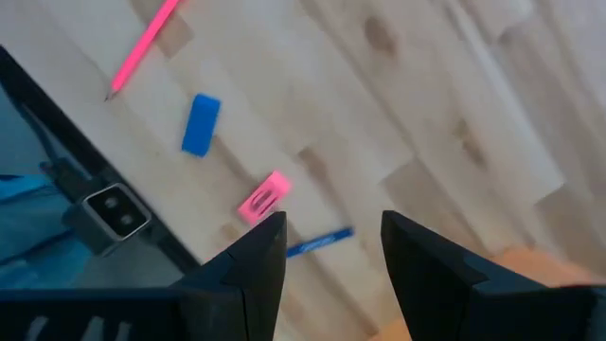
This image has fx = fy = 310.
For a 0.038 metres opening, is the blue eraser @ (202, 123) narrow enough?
Yes.

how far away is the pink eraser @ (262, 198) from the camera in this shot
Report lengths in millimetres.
The camera is 273 millimetres from the pink eraser @ (262, 198).

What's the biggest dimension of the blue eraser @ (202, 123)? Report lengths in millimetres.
51 millimetres end to end.

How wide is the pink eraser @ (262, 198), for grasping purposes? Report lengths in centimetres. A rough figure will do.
Around 2 centimetres, I'd say.

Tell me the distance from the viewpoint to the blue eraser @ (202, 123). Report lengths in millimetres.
Its depth is about 259 millimetres.

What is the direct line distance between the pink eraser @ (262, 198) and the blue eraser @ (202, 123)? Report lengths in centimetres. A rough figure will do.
About 8 centimetres apart.

